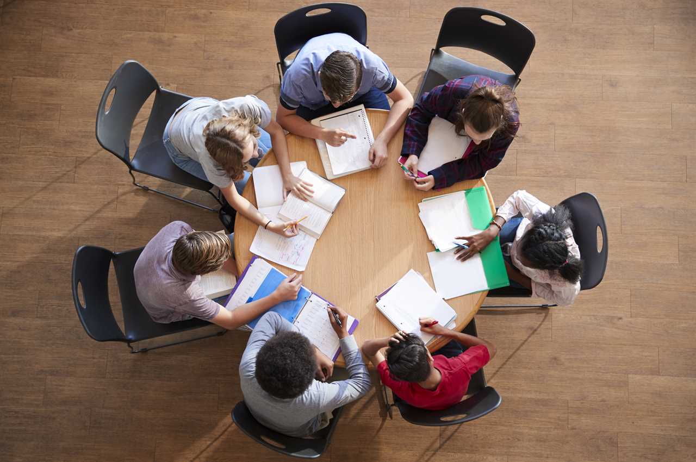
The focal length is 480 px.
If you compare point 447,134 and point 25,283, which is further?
point 25,283

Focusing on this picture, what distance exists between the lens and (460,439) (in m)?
2.76

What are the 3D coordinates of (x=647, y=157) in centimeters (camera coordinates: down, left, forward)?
(-46, -188, 303)

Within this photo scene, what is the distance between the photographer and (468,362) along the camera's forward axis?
2.06 metres

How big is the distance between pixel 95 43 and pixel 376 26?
1838 mm

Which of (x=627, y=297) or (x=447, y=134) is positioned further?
(x=627, y=297)

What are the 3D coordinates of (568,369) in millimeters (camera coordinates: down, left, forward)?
(812, -1289, 2834)

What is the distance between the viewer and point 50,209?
118 inches

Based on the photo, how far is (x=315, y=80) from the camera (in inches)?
86.0

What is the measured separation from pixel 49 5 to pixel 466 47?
8.93ft

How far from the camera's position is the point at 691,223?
2957 millimetres

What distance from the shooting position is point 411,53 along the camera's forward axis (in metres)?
3.15

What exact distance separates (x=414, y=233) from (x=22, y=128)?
2626 millimetres

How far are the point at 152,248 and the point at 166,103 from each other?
0.94m

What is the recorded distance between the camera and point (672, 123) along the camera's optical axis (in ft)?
10.0

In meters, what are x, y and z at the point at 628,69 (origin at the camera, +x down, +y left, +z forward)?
(-1.04, -1.80, 3.12)

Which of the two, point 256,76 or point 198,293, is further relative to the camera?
point 256,76

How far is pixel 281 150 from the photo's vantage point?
2.19m

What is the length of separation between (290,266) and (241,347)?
0.99 meters

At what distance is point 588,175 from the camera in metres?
3.02

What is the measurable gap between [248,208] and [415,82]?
158 centimetres
